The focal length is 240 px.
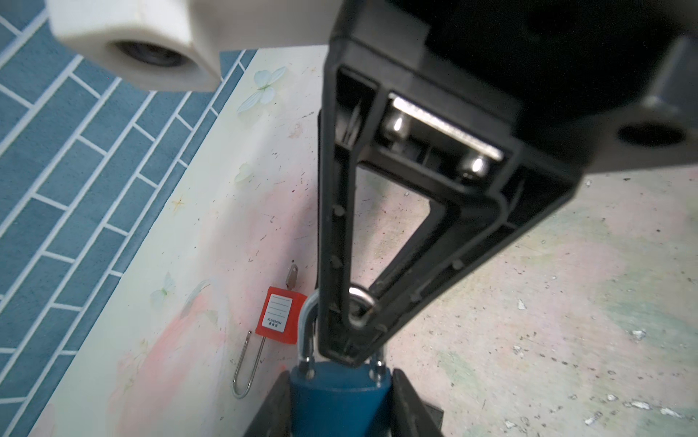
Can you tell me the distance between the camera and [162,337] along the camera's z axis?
1.039ft

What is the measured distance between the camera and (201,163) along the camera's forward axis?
1.449 feet

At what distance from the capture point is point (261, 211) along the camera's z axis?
338 millimetres

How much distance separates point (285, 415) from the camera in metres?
0.077

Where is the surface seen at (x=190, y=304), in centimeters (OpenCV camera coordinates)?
(-19.4, 7.9, 31.9)

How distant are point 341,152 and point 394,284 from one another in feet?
0.144

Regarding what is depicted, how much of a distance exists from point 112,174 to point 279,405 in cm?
49.0

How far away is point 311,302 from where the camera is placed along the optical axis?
0.090 m

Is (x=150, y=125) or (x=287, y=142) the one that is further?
(x=150, y=125)

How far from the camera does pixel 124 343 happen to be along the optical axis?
0.338 meters

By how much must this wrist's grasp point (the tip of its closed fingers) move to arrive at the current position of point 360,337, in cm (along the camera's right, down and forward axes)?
(0.8, -2.0, -1.3)

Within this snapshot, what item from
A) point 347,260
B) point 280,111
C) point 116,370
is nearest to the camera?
point 347,260

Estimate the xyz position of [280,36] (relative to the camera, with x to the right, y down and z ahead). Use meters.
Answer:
(-0.020, -0.064, 0.083)

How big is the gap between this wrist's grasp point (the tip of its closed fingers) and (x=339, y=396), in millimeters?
11

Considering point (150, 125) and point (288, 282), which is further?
point (150, 125)

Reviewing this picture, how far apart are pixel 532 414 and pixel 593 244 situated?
4.97 inches

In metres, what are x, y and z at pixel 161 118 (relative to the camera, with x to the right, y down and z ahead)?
(-0.316, -0.200, 0.433)

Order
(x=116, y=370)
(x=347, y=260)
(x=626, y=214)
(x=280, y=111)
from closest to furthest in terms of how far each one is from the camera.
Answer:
1. (x=347, y=260)
2. (x=626, y=214)
3. (x=116, y=370)
4. (x=280, y=111)

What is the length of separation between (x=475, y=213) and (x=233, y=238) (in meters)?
0.325

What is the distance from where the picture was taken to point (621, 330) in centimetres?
16.4

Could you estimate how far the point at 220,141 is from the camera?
0.446 m

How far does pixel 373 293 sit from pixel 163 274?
390 millimetres

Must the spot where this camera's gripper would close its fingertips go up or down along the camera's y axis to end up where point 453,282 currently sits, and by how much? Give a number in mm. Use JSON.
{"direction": "up", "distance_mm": 39}

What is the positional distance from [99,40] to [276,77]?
1.530 ft

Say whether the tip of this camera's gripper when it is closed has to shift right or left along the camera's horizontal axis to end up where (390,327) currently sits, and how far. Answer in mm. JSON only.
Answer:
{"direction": "right", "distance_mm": 17}

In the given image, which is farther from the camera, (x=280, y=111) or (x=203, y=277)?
(x=280, y=111)

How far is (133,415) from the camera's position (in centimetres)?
28.6
